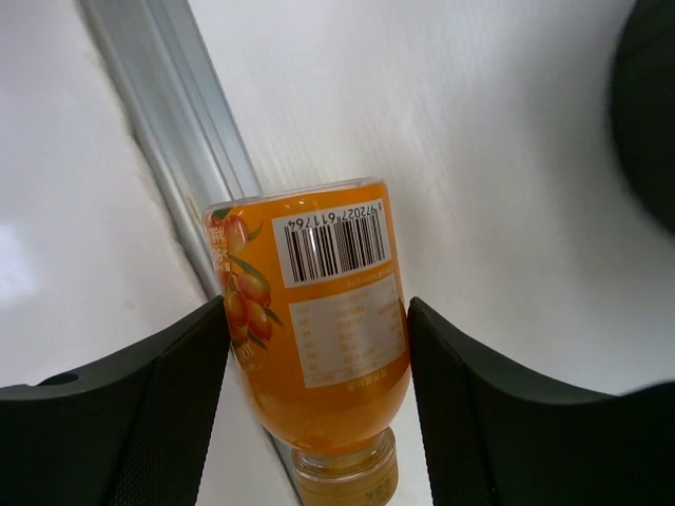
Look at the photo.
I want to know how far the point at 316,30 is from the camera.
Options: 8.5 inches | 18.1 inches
8.5 inches
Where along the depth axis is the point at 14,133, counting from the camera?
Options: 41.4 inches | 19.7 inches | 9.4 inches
9.4 inches
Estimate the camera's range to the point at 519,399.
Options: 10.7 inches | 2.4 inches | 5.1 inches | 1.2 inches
2.4 inches
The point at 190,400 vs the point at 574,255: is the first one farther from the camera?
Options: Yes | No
No
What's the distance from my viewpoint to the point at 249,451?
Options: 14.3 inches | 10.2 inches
10.2 inches
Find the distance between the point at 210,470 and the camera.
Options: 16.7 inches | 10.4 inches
10.4 inches
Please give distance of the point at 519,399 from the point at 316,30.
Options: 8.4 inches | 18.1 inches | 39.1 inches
8.4 inches
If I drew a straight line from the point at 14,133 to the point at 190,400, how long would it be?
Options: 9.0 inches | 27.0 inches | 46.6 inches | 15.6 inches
9.0 inches
